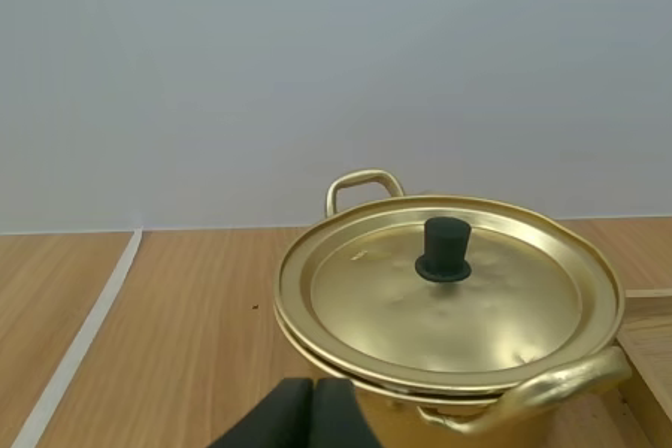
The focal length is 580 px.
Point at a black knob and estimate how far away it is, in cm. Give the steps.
Position in the image: (445, 247)
Endpoints: (443, 217), (443, 282)
Size in the image = 282 − 217 = 65 px
True size ≈ 3.1 cm
Depth = focal length × true size ÷ size in the image = 580 × 3.1 ÷ 65 = 27.7 cm
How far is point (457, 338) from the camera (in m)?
0.250
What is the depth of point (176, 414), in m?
0.308
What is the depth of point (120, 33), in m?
0.403
